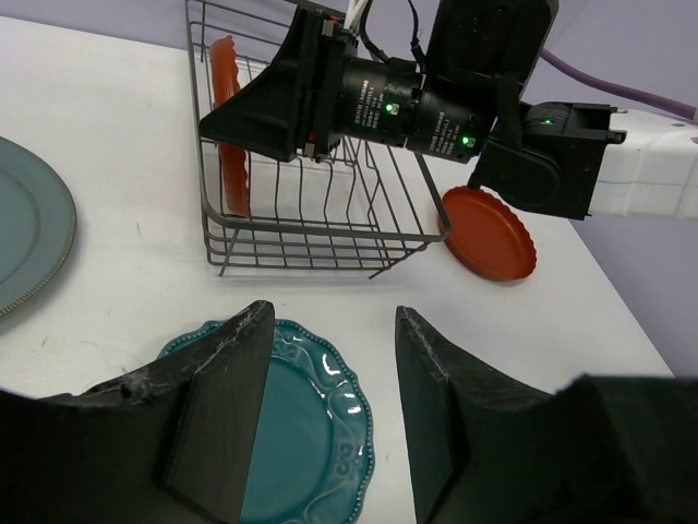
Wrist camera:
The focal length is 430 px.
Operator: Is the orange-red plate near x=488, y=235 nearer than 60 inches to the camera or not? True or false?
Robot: True.
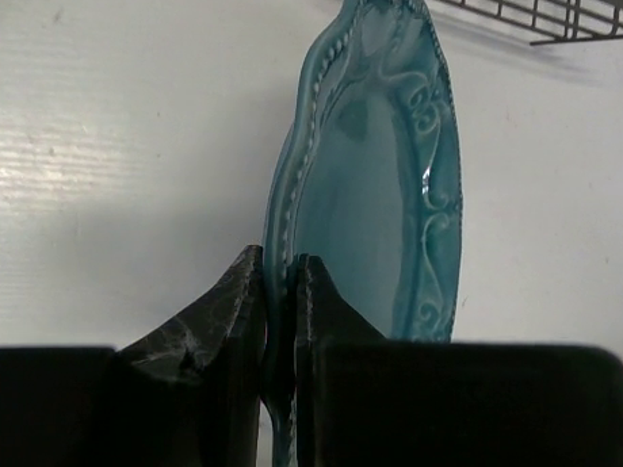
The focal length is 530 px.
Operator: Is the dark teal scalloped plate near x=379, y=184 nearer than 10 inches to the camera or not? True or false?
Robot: True.
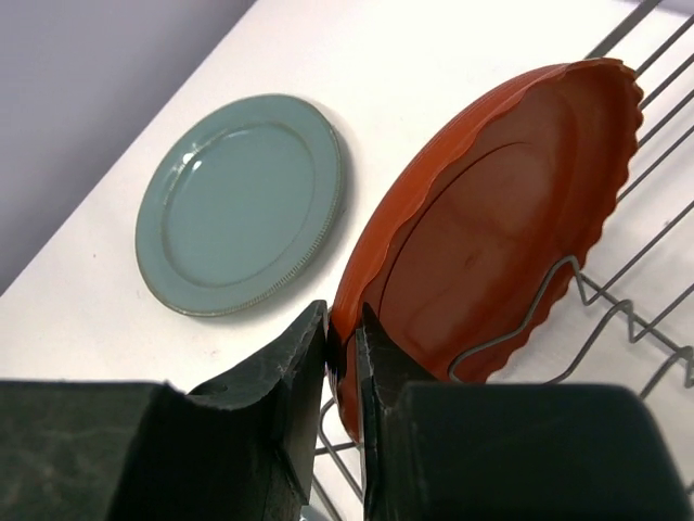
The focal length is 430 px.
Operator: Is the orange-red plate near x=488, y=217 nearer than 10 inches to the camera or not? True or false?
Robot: True.
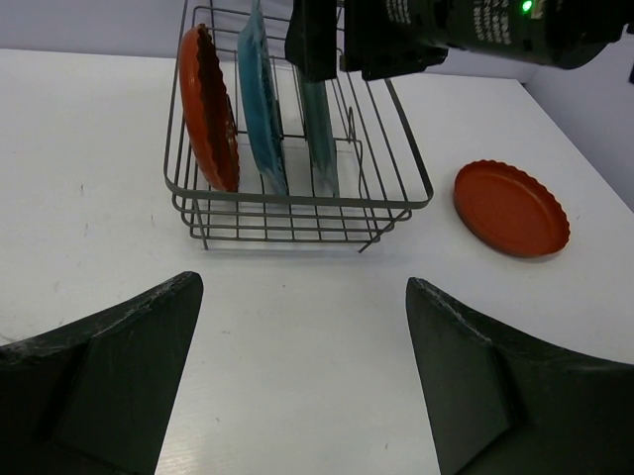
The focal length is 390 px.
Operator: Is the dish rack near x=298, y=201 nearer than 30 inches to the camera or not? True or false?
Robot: True.
